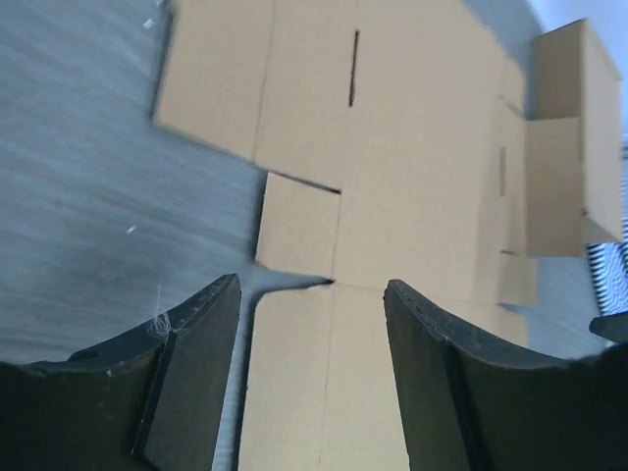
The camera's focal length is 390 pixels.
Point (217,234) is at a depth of 0.20 meters.
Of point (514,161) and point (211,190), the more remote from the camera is point (514,161).
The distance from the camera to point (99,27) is 0.17 meters.
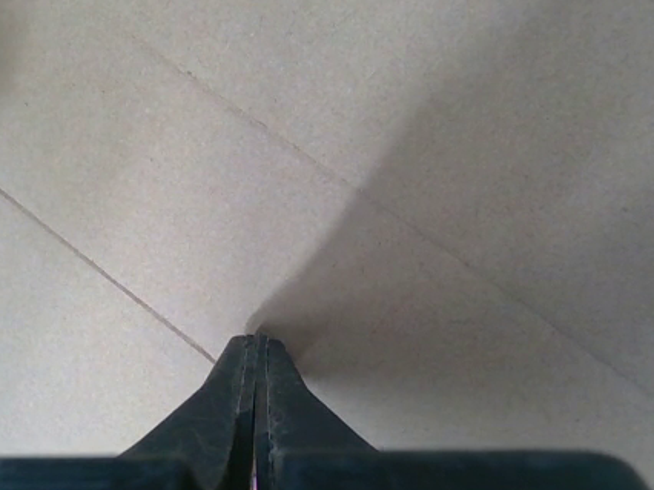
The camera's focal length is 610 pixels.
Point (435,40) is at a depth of 0.11 meters.
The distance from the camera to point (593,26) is 0.10 meters.
